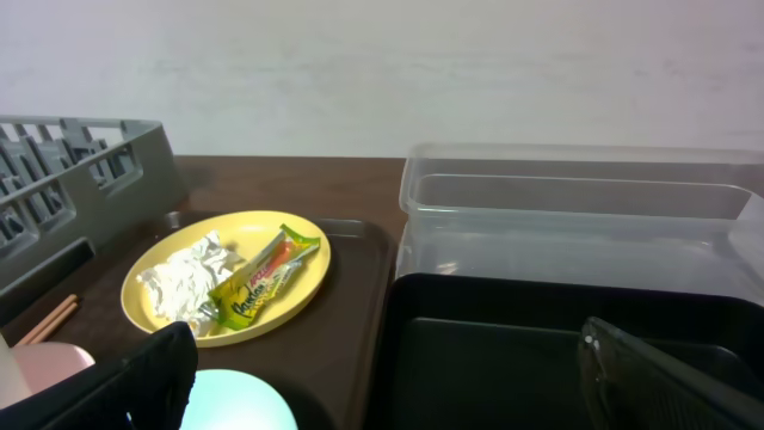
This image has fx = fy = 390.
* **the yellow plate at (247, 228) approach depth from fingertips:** 12 in
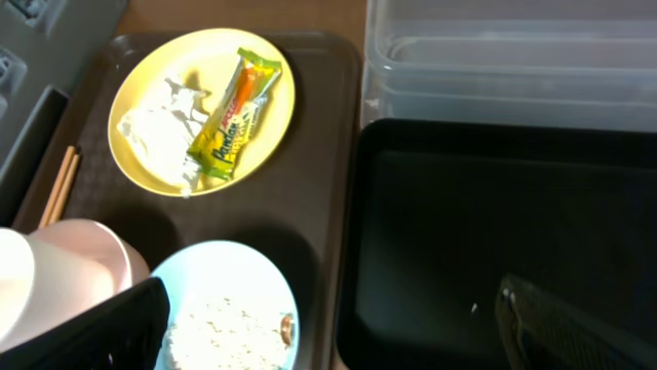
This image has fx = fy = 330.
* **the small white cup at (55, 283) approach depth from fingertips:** 4 in
